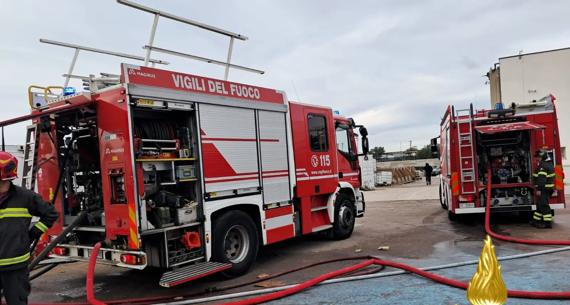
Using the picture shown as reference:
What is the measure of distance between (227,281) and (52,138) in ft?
10.3

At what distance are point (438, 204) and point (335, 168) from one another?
822 centimetres

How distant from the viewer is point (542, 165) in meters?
8.52

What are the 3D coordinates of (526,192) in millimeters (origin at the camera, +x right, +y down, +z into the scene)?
(5353, 877, 9086)

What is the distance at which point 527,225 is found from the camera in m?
9.34

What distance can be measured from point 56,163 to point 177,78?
83.2 inches

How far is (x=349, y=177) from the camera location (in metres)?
9.30

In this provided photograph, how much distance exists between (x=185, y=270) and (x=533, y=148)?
8.05 meters

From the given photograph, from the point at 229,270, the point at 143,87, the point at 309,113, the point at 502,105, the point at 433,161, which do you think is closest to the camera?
the point at 143,87

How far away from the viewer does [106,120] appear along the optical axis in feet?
16.5

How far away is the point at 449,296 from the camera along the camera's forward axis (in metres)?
4.64

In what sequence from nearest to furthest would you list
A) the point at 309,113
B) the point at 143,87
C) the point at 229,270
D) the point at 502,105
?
the point at 143,87
the point at 229,270
the point at 309,113
the point at 502,105

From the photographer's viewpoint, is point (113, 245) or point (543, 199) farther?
point (543, 199)

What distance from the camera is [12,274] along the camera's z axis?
11.7 feet

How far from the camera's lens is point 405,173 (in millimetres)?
32969

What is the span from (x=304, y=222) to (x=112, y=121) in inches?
157

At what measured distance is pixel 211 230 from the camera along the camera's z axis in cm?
568

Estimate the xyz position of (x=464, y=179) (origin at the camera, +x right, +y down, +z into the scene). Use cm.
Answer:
(406, 61, 929)

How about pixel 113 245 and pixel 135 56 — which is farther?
pixel 135 56

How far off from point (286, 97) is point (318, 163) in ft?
4.91

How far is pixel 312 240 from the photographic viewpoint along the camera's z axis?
902cm

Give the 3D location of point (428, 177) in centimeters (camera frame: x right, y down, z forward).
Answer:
(1009, 173, 2891)
